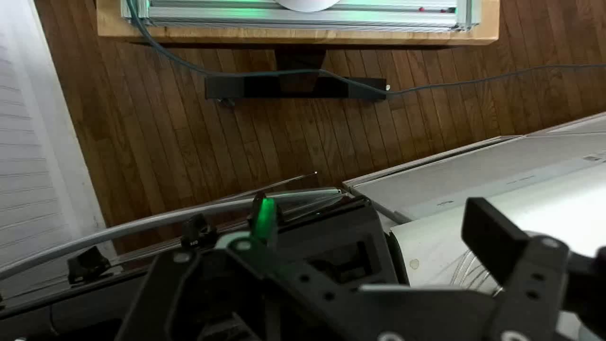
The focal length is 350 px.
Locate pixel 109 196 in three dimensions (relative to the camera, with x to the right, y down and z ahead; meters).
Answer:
(-0.775, 0.091, 1.375)

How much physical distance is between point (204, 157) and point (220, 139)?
9.7 centimetres

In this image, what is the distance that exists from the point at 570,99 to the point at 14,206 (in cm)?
204.9

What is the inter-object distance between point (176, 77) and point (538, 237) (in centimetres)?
143.4

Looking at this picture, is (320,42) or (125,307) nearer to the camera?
(125,307)

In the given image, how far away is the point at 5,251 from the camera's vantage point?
0.925 meters

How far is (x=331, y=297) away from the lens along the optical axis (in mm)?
86

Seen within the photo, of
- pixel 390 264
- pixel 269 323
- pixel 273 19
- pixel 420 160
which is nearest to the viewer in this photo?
pixel 269 323

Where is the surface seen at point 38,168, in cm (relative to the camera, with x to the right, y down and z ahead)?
(-88.1, -1.6, 114.7)

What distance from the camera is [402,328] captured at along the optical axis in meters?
0.077

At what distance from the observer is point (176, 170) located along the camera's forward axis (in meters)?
1.380

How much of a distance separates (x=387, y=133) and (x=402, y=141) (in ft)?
0.234

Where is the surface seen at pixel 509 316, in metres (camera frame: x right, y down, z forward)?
(0.045, 0.031, 0.076)

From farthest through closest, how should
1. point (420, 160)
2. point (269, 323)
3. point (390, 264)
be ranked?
point (420, 160) > point (390, 264) > point (269, 323)

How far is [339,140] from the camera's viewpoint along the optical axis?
1415mm

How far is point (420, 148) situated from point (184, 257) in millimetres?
1435

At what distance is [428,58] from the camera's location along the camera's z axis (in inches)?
56.71

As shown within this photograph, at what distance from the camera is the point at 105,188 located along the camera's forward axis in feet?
4.506

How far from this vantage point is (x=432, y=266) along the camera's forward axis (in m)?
0.427

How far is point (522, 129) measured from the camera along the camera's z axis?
1.462 meters

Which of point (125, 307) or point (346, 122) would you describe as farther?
point (346, 122)

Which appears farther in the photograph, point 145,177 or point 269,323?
point 145,177

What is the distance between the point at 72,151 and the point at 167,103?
0.395 m
